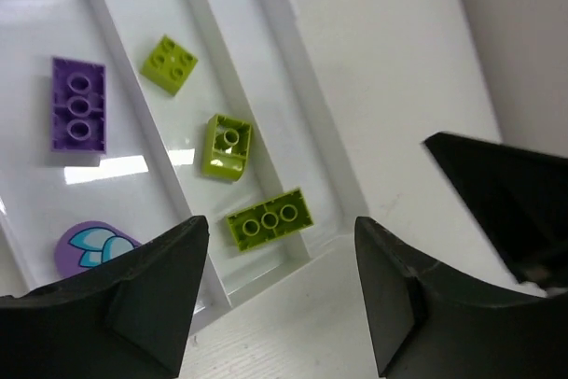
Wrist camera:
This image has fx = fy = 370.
Q: If one sentence says the purple brick seen at column 77, row 80 is not left of centre and another says the purple brick seen at column 77, row 80 is not right of centre, which sentence is correct, the first or the second?
A: The second
Q: Would the NumPy slice img[:, img.shape[1] // 2:] include the purple brick seen at column 77, row 80?
A: No
